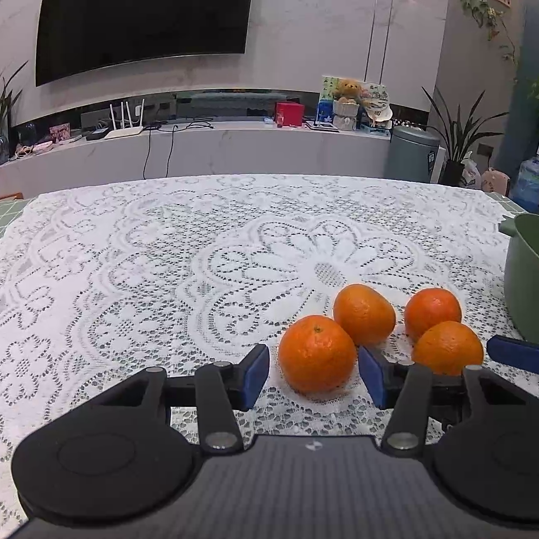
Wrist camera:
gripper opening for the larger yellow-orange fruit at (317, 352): 4.4 cm
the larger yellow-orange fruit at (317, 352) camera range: 16.7 cm
